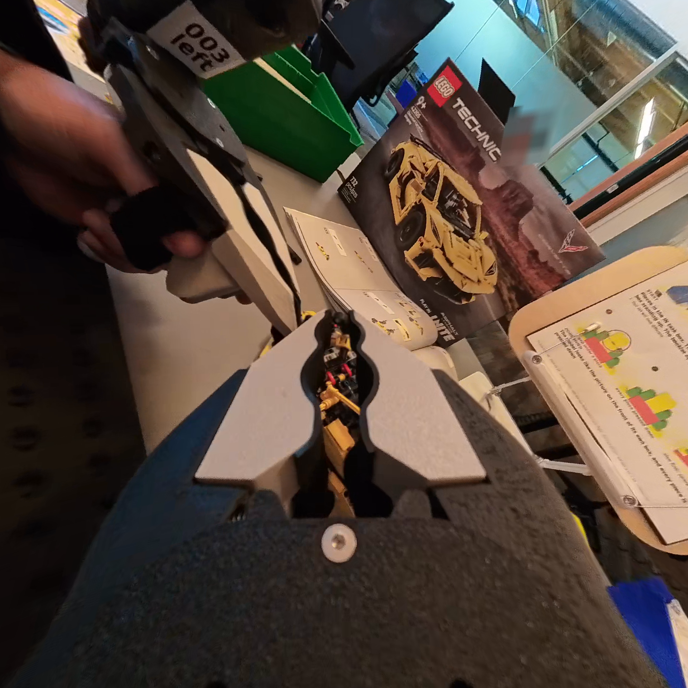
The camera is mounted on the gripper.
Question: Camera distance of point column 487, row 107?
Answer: Roughly 0.428 m from the viewpoint.

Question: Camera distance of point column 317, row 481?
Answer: Roughly 0.232 m from the viewpoint.

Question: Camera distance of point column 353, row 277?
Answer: Roughly 0.457 m from the viewpoint.

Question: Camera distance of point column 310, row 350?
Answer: Roughly 0.104 m from the viewpoint.

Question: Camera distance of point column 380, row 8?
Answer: Roughly 1.064 m from the viewpoint.

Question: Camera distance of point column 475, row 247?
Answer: Roughly 0.470 m from the viewpoint.

